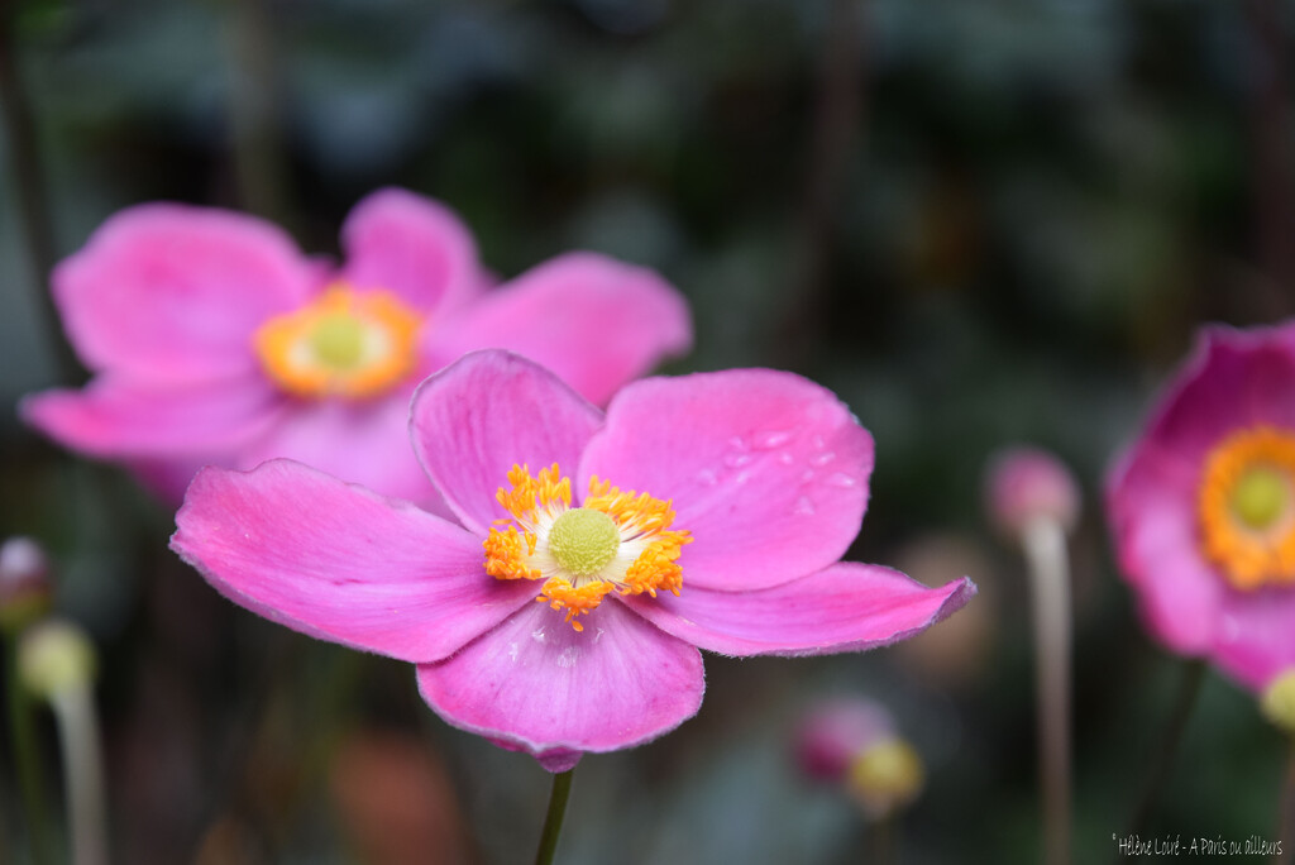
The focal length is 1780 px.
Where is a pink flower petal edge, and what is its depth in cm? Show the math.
Pixel: (339, 560)
Endpoints: (181, 509), (507, 615)
Apparent size = sqrt((507 - 181)**2 + (615 - 509)**2) = 343 px
Real size ~ 2.7 cm
Distance = focal length * real size / apparent size = 1780 * 2.7 / 343 = 14.0 cm
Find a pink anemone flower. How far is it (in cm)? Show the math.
Pixel: (573, 545)
Endpoints: (184, 558), (968, 584)
Apparent size = sqrt((968 - 184)**2 + (584 - 558)**2) = 784 px
Real size ~ 6.5 cm
Distance = focal length * real size / apparent size = 1780 * 6.5 / 784 = 14.8 cm
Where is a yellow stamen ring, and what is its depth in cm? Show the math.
Pixel: (584, 541)
Endpoints: (491, 529), (678, 557)
Apparent size = sqrt((678 - 491)**2 + (557 - 529)**2) = 189 px
Real size ~ 1.6 cm
Distance = focal length * real size / apparent size = 1780 * 1.6 / 189 = 15.1 cm
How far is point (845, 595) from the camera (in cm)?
14.6
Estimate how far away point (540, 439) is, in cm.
15.5
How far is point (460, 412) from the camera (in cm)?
14.8
